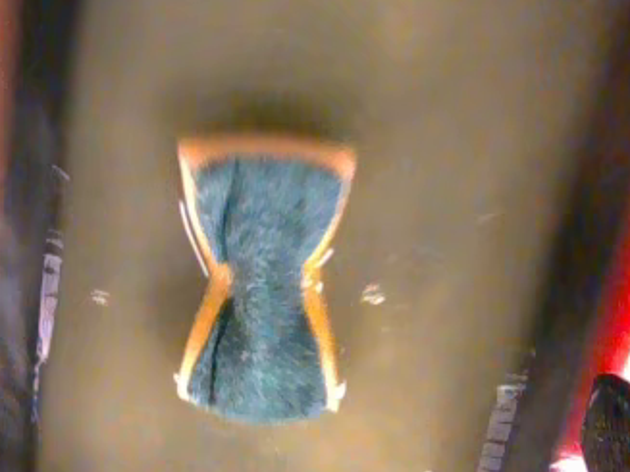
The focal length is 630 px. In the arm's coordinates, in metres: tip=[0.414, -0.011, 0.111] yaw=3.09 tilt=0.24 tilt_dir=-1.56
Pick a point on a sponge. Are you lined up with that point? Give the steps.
Sponge: pixel (264, 183)
Spot straight below the gripper: (294, 232)
Error right in the image ~ -0.009 m
Error up in the image ~ 0.016 m
Image right, in the arm's axes = (cos(yaw), sin(yaw)) = (cos(3.09), sin(3.09)) = (-0.999, 0.052)
Image up, in the arm's axes = (-sin(yaw), cos(yaw)) = (-0.052, -0.999)
Move = error right * image right + error up * image up = -0.009 * (-0.999, 0.052) + 0.016 * (-0.052, -0.999) = (0.008, -0.016) m
Goal = tip + move = (0.414, -0.011) + (0.008, -0.016) = (0.422, -0.027) m
Length of the move = sqrt(0.008**2 + (-0.016)**2) = 0.018 m
Lined up (within 0.02 m)? 0.018 < 0.02, so yes
